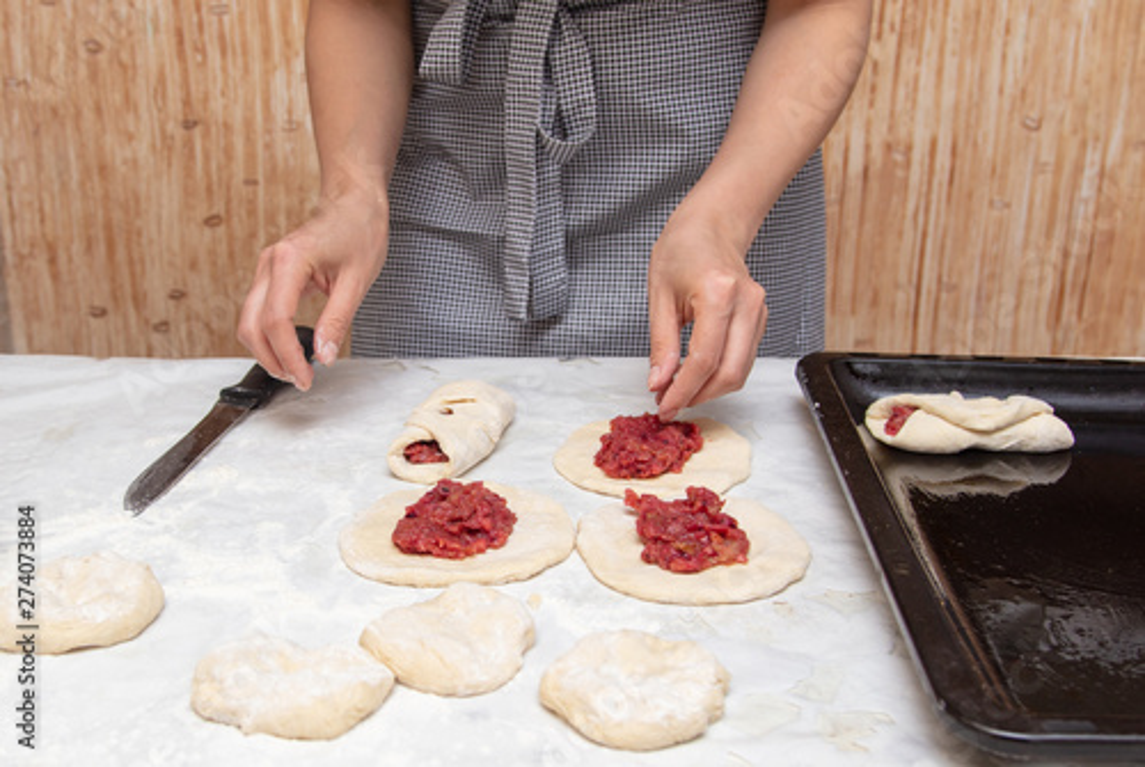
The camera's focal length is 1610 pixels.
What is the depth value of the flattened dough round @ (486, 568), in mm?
898 mm
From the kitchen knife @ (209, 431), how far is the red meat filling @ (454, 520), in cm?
20.5 cm
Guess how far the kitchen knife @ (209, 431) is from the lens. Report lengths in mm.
1034 mm
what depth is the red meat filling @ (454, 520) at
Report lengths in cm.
92.4 cm
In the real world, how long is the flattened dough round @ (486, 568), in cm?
13.3 cm
